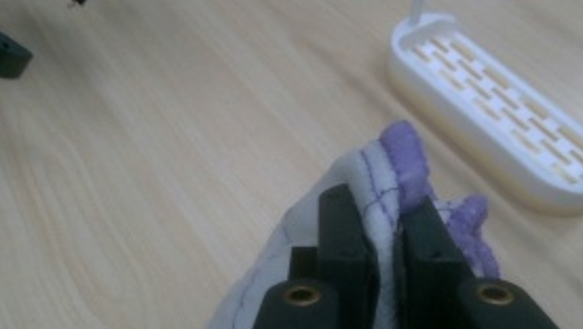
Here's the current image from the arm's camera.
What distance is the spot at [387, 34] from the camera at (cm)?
34.5 cm from the camera.
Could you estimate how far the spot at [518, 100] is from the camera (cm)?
29.0 cm from the camera.
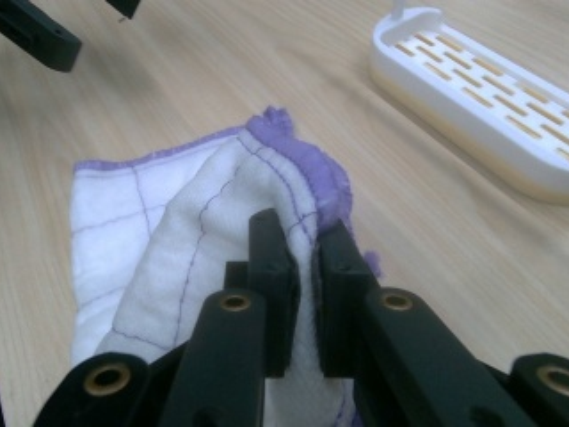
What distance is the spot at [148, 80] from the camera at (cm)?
28.1 cm from the camera.
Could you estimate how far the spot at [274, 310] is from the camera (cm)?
7.8 cm from the camera.
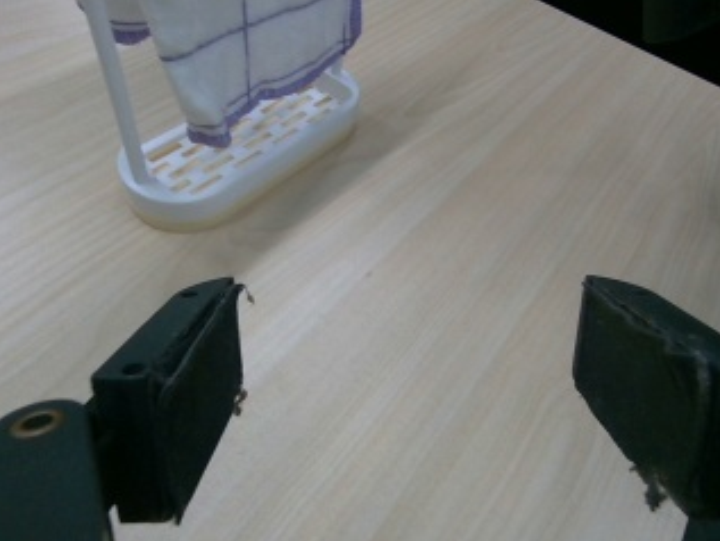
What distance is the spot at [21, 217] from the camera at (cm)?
26.2 cm from the camera.
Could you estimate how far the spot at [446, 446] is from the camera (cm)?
22.2 cm from the camera.
